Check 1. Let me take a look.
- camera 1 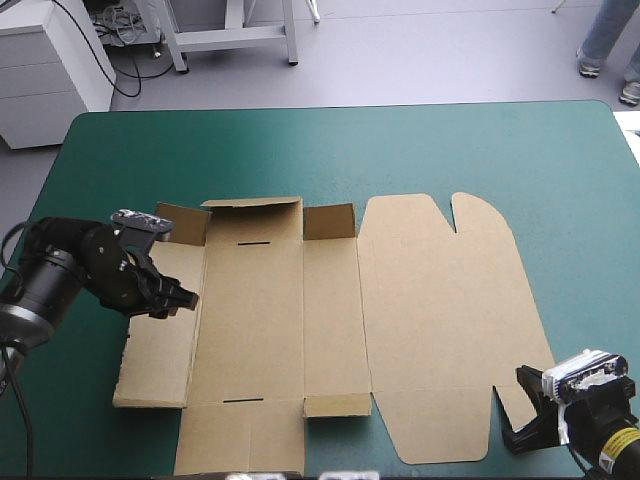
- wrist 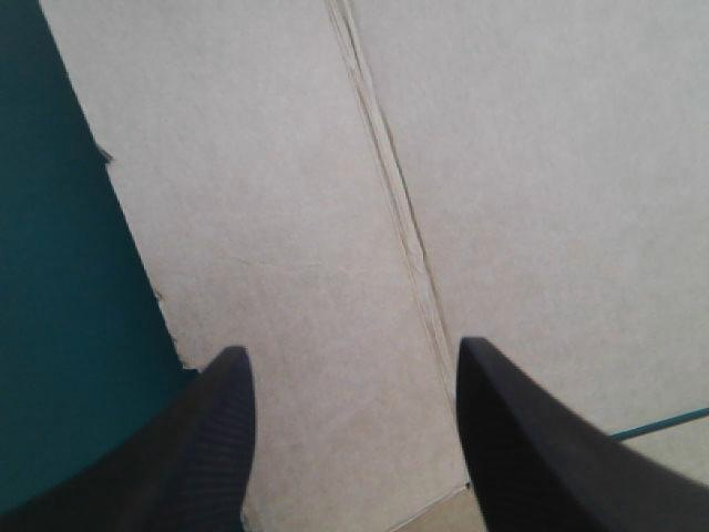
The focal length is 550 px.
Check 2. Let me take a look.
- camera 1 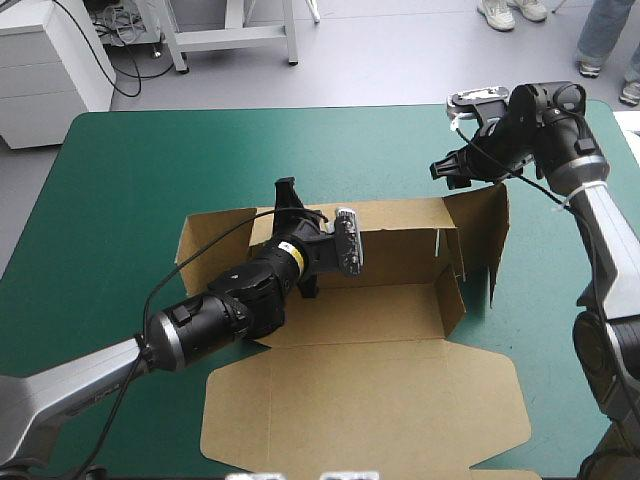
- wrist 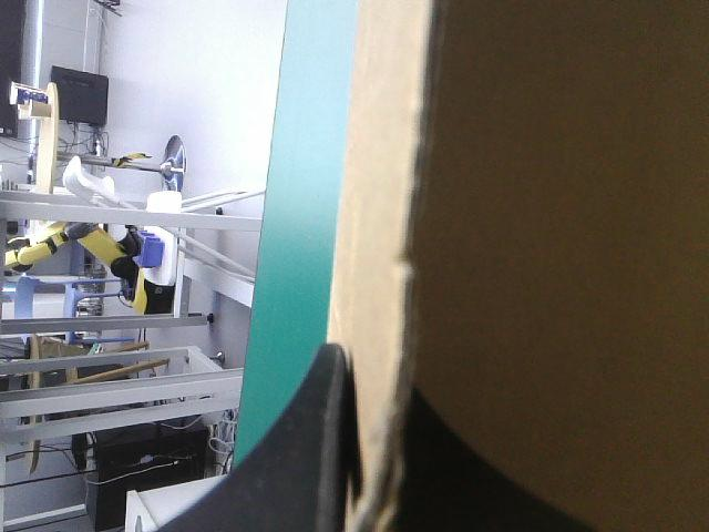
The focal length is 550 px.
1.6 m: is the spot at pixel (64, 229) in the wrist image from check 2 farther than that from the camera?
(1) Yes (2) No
1

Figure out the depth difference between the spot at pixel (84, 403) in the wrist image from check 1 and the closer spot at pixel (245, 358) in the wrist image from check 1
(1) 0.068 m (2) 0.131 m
2

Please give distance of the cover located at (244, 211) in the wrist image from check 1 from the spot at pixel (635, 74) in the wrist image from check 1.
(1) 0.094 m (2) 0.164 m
2

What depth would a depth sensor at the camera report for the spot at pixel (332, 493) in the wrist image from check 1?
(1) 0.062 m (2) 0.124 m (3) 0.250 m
3

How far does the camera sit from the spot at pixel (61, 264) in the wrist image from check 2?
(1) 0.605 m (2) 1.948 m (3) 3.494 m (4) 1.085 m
3

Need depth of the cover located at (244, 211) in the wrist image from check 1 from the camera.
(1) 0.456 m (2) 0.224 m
2

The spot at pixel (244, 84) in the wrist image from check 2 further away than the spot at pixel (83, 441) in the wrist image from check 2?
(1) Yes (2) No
1

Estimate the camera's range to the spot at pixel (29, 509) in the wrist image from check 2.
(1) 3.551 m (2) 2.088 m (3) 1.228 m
2

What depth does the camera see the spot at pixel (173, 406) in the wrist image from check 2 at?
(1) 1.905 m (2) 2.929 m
1

